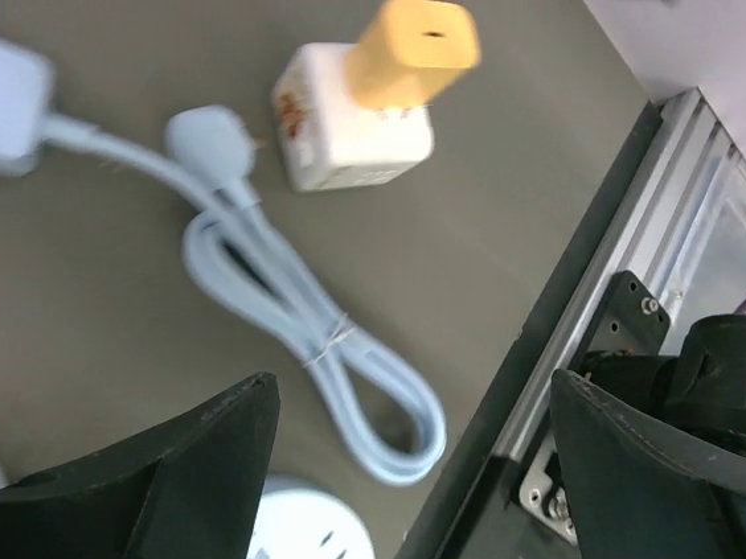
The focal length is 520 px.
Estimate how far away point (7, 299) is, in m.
0.212
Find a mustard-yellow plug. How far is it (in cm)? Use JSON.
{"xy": [418, 45], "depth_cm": 20.3}
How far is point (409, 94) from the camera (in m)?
0.230
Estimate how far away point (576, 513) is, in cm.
12.6
